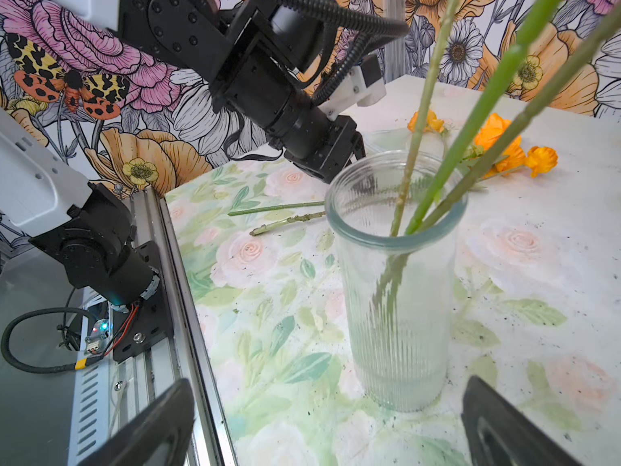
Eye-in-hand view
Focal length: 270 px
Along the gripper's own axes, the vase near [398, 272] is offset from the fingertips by 3.5 cm right, 1.5 cm up and 4.6 cm forward.
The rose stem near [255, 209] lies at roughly 48.4 cm from the camera.
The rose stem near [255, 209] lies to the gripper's left.
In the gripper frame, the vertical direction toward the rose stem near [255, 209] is down.
